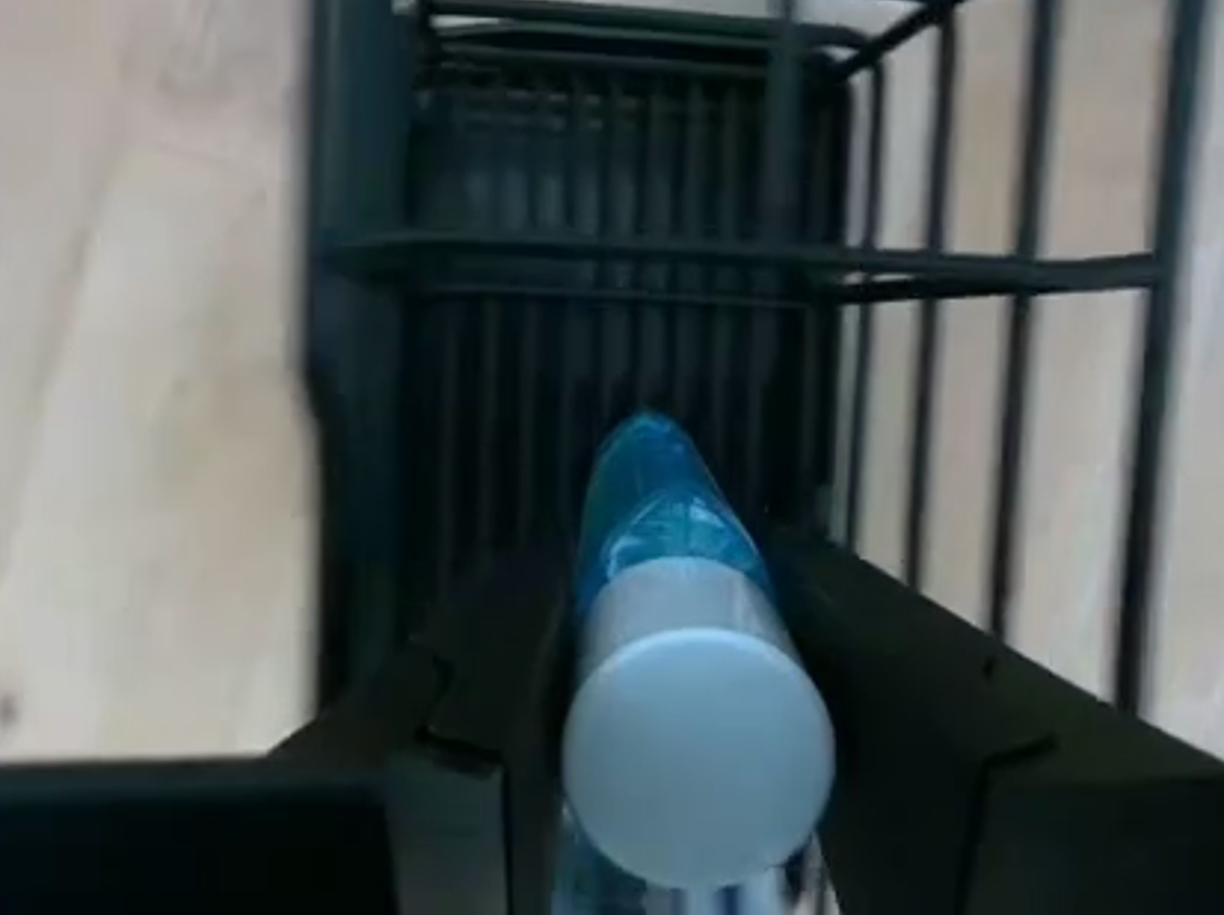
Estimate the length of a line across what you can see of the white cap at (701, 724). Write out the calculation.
Real size ~ 2.0 cm
Edges: (567, 724), (828, 724)
Size in pixels = 828 - 567 = 261 px
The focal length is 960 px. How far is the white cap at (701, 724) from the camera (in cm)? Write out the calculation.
Distance = focal length * real size / size in pixels = 960 * 2.0 / 261 = 7.4 cm
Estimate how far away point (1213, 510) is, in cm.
19.3
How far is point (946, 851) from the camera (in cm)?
6.5
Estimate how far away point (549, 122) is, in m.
0.164
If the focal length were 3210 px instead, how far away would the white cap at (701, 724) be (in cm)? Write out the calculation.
Distance = focal length * real size / size in pixels = 3210 * 2.0 / 261 = 24.6 cm
